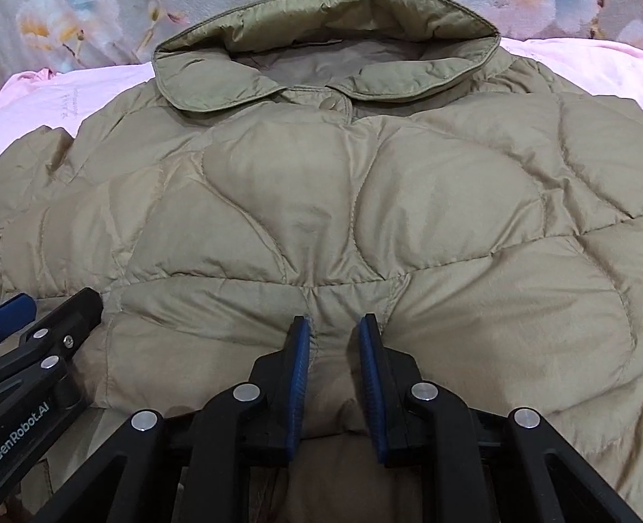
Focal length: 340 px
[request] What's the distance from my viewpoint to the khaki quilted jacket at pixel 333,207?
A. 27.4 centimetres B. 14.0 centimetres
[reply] B
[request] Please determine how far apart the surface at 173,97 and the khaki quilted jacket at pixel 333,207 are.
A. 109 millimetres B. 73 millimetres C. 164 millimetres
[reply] C
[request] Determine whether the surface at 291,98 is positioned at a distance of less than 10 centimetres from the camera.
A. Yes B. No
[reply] B
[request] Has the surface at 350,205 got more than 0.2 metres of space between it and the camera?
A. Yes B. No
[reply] B
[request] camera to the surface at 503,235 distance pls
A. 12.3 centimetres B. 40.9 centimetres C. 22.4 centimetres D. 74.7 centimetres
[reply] A
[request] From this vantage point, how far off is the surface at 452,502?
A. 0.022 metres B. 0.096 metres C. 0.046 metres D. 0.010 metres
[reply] C
